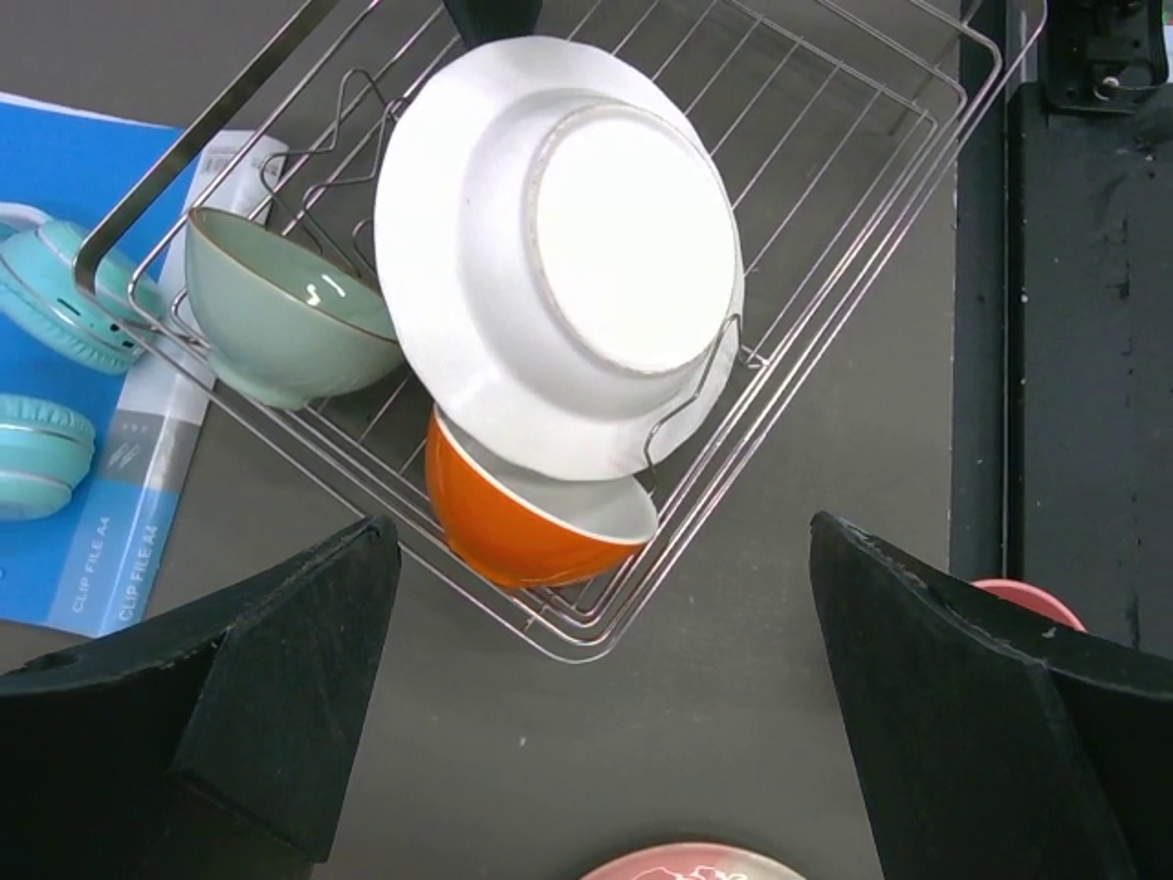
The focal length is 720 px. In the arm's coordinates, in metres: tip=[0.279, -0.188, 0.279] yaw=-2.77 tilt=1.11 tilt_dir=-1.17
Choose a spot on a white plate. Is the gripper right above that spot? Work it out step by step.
White plate: pixel (559, 439)
Where the gripper would land: (631, 583)
Gap right in the image ≈ -0.028 m
Gap up in the image ≈ 0.058 m
Image right, in the arm's axes = (cos(yaw), sin(yaw)) = (cos(-2.77), sin(-2.77)) = (-0.932, -0.363)
Image up, in the arm's axes = (-sin(yaw), cos(yaw)) = (0.363, -0.932)
Move = gap right × image right + gap up × image up = -0.028 × (-0.932, -0.363) + 0.058 × (0.363, -0.932) = (0.047, -0.044) m
New position = tip + move = (0.279, -0.188) + (0.047, -0.044) = (0.326, -0.232) m
Length of the move = √(0.047² + (-0.044)²) = 0.064 m
Lined up (within 0.02 m)? 0.064 ≥ 0.02, so no
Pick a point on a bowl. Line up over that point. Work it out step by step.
Bowl: pixel (295, 330)
Where the gripper would land: (631, 583)
Gap right in the image ≈ -0.136 m
Gap up in the image ≈ 0.099 m
Image right, in the arm's axes = (cos(yaw), sin(yaw)) = (cos(-2.77), sin(-2.77)) = (-0.932, -0.363)
Image up, in the arm's axes = (-sin(yaw), cos(yaw)) = (0.363, -0.932)
Move = gap right × image right + gap up × image up = -0.136 × (-0.932, -0.363) + 0.099 × (0.363, -0.932) = (0.163, -0.043) m
New position = tip + move = (0.279, -0.188) + (0.163, -0.043) = (0.442, -0.231) m
Length of the move = √(0.163² + (-0.043)²) = 0.169 m
Already lined up (within 0.02 m)? 0.169 ≥ 0.02, so no
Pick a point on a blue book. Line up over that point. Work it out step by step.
Blue book: pixel (79, 569)
Where the gripper would land: (631, 583)
Gap right in the image ≈ -0.308 m
Gap up in the image ≈ 0.007 m
Image right, in the arm's axes = (cos(yaw), sin(yaw)) = (cos(-2.77), sin(-2.77)) = (-0.932, -0.363)
Image up, in the arm's axes = (-sin(yaw), cos(yaw)) = (0.363, -0.932)
Move = gap right × image right + gap up × image up = -0.308 × (-0.932, -0.363) + 0.007 × (0.363, -0.932) = (0.290, 0.105) m
New position = tip + move = (0.279, -0.188) + (0.290, 0.105) = (0.569, -0.083) m
Length of the move = √(0.290² + 0.105²) = 0.308 m
Already lined up (within 0.02 m)? 0.308 ≥ 0.02, so no
